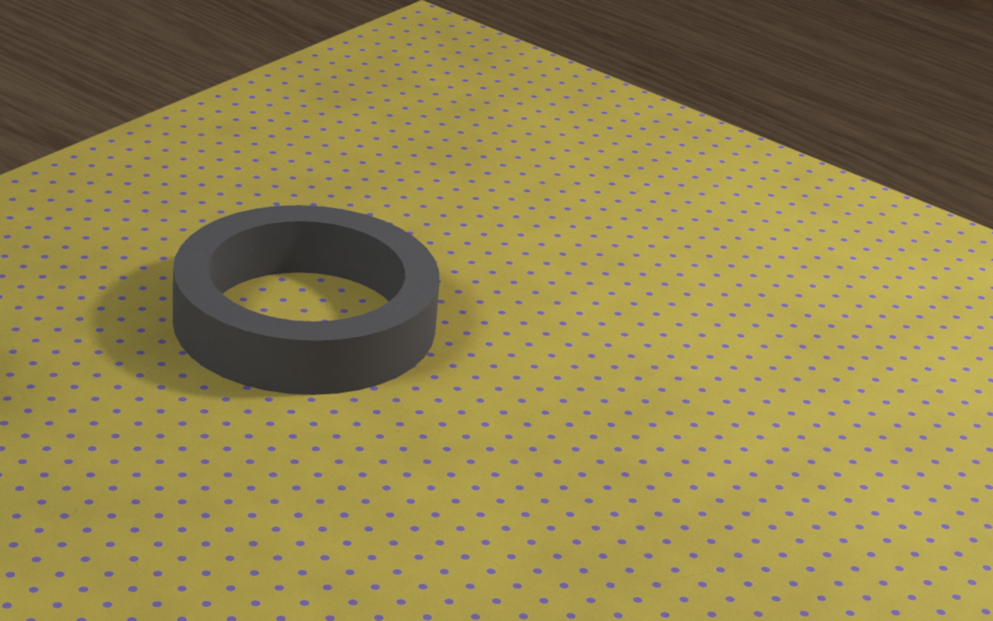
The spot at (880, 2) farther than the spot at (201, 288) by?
Roughly 96.1 in farther from the camera.

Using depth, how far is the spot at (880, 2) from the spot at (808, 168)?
I get 91.8 in.

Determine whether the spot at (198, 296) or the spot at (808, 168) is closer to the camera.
The spot at (198, 296), it seems.

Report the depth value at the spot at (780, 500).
About 31.3 in from the camera.

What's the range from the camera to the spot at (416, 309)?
The spot at (416, 309) sits about 33.0 in away.

